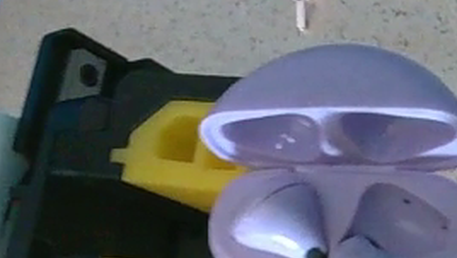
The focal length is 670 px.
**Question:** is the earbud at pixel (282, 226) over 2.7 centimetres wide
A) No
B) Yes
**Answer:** A

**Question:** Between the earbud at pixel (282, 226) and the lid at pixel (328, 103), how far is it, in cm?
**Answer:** 2.2 centimetres

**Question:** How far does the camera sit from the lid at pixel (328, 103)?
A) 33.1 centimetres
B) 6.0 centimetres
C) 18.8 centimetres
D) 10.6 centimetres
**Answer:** D

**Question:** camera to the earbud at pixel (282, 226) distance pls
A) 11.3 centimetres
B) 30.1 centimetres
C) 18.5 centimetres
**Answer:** A

